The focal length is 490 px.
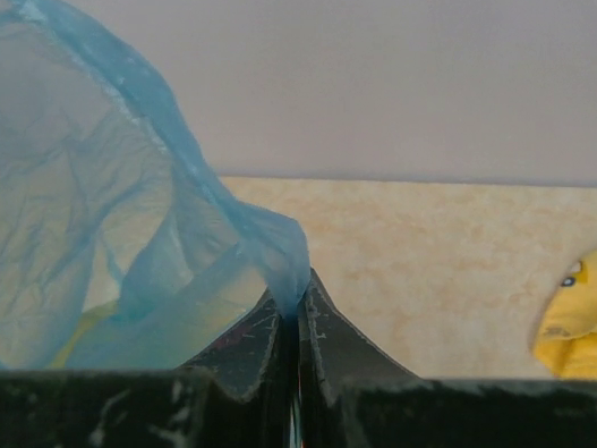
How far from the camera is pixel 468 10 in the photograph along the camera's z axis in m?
0.49

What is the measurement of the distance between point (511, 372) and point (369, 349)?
554 millimetres

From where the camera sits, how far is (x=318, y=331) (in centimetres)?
9.5

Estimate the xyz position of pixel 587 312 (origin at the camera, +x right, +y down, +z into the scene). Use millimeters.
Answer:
(335, 103, 560)

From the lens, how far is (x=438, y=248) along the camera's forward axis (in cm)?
65.9

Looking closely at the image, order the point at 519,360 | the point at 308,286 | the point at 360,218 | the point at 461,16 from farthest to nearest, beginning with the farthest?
the point at 360,218 > the point at 519,360 > the point at 461,16 > the point at 308,286

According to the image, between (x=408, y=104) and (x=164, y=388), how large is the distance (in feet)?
2.00

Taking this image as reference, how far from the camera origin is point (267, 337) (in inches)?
3.59

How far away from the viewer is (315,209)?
71.6 cm

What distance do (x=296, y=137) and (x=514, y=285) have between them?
13.70 inches

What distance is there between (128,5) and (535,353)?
2.003ft

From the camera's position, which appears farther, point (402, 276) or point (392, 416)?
point (402, 276)

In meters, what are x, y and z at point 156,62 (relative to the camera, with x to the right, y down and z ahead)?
(-0.174, -0.198, 0.598)

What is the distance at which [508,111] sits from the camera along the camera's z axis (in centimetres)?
59.3

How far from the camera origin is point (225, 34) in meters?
0.55

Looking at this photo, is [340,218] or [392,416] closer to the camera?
[392,416]

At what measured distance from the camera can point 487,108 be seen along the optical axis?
1.945 ft

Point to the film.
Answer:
(23, 218)
